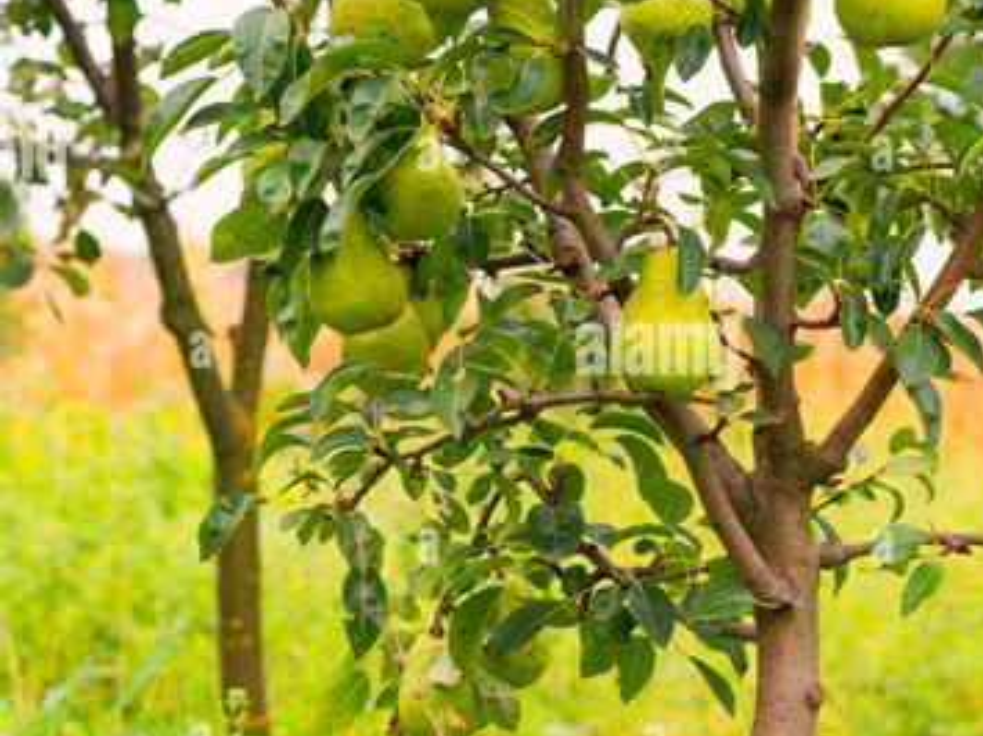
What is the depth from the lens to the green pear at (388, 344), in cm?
415.3
